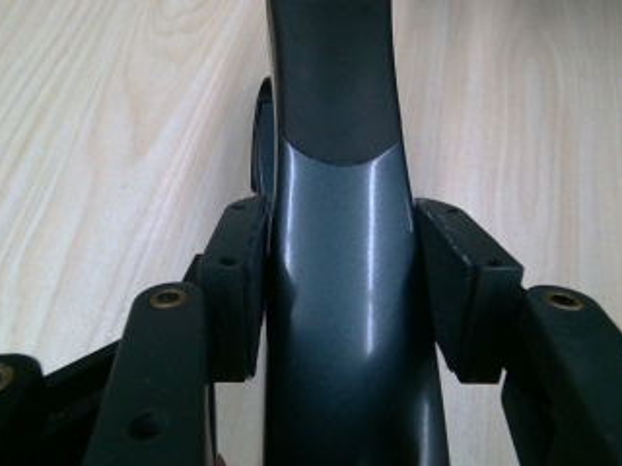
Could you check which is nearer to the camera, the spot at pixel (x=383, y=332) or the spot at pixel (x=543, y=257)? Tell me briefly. Going with the spot at pixel (x=383, y=332).
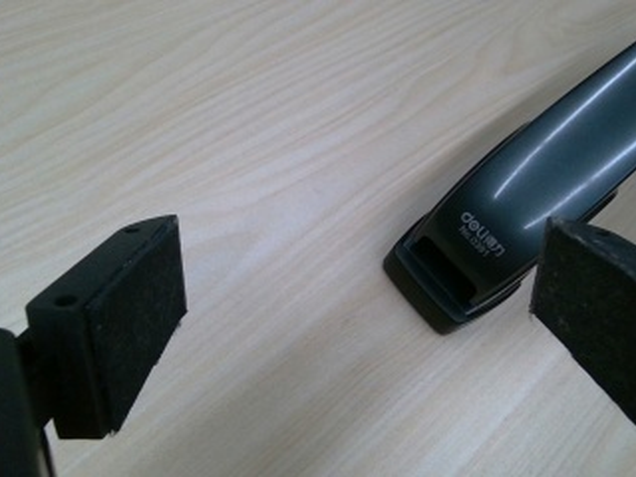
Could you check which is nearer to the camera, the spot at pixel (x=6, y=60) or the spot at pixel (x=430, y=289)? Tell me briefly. Going with the spot at pixel (x=430, y=289).
